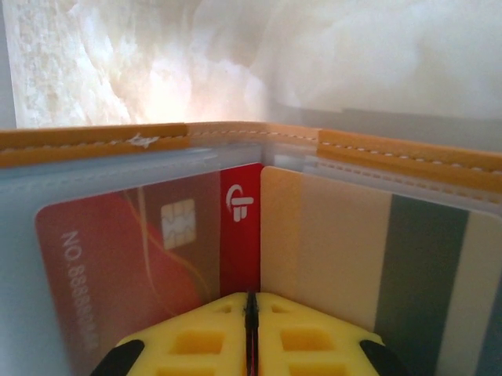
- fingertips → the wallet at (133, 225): 48 millimetres
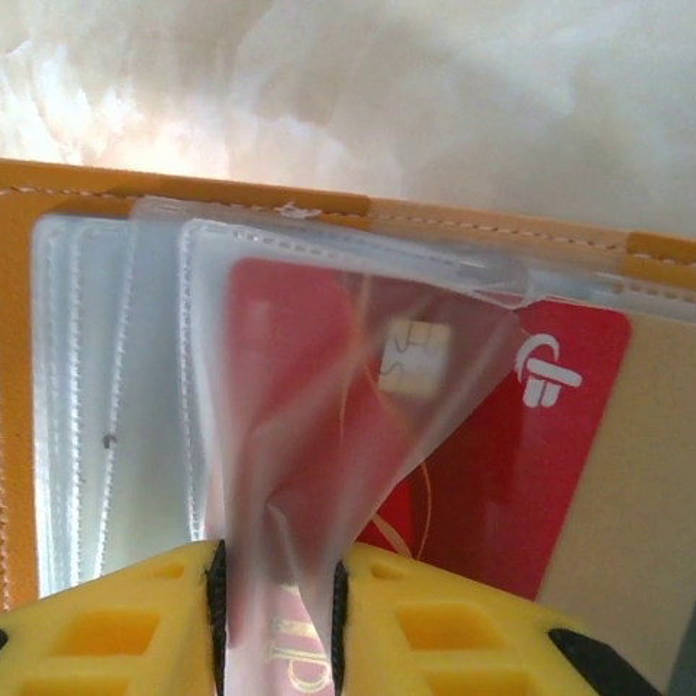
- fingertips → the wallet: 63 millimetres
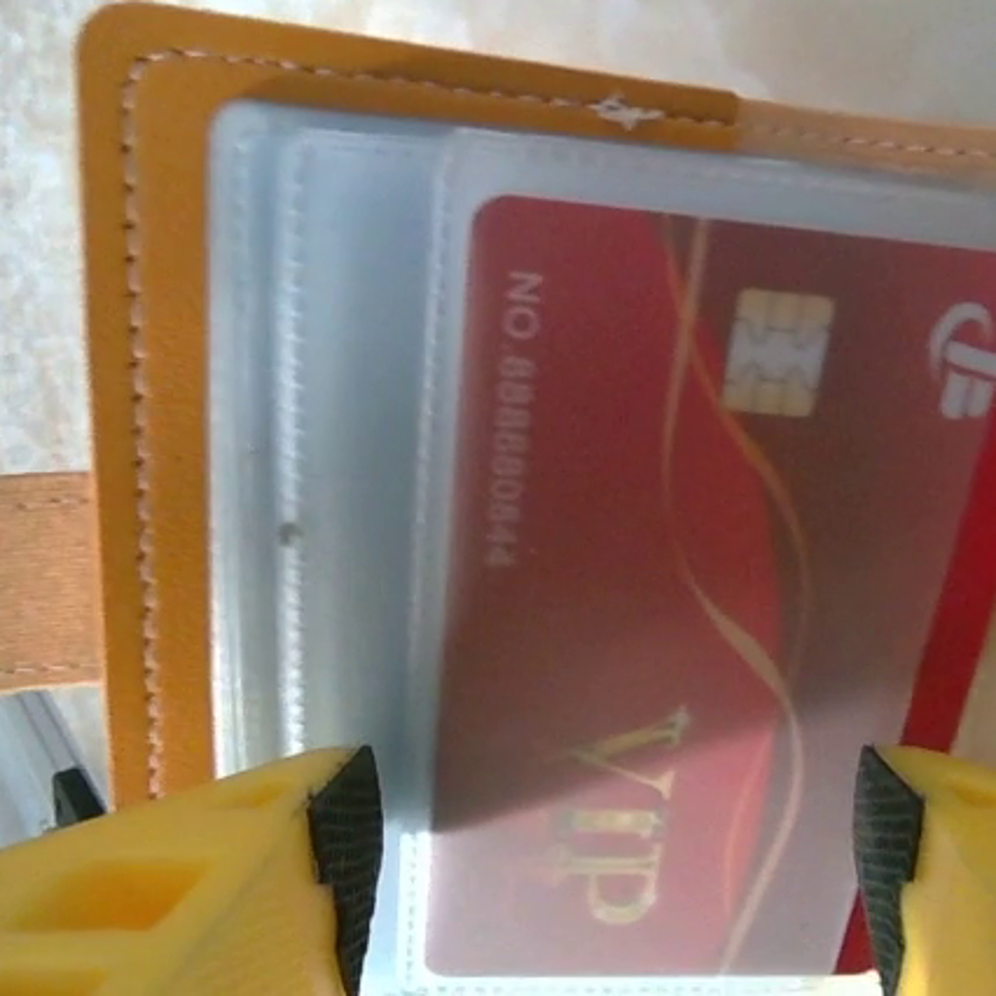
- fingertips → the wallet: 37 millimetres
